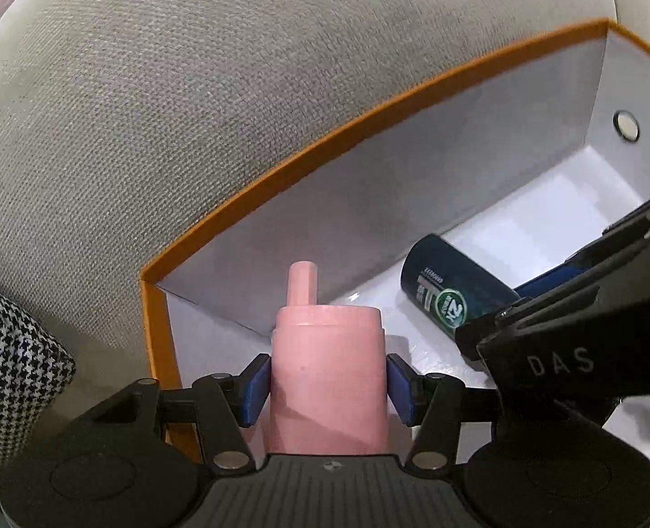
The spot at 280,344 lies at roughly 131 mm from the camera.
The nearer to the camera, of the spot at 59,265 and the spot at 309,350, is the spot at 309,350.
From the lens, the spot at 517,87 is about 122 mm away.
